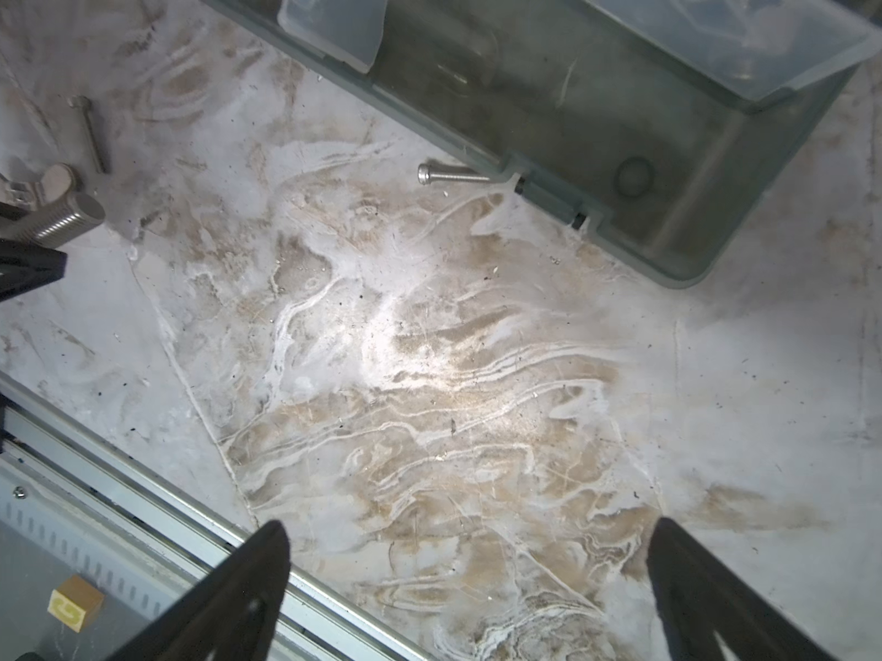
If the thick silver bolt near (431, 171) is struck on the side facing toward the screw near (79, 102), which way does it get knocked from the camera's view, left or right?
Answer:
Right.
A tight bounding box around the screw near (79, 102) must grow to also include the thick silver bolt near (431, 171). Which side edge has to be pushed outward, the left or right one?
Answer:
Right.
